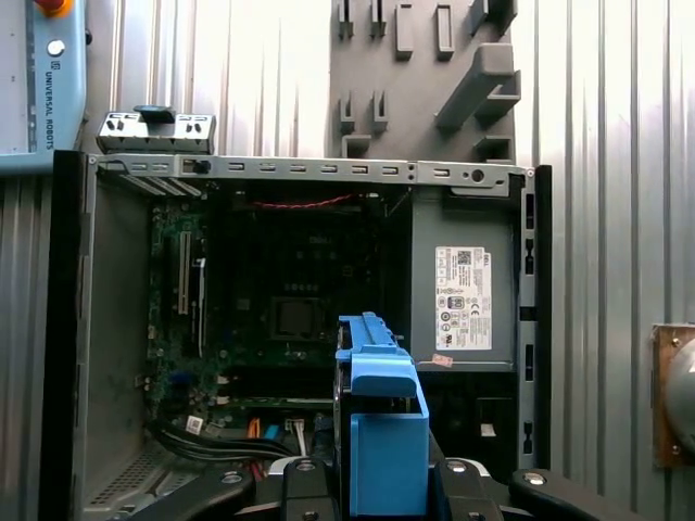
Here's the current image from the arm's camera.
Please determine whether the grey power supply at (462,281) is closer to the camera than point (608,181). yep
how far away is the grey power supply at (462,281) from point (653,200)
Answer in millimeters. about 336 mm
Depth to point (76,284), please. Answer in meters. about 0.297 m
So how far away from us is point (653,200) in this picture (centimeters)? about 49.8 cm
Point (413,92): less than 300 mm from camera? nope
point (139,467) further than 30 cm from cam yep
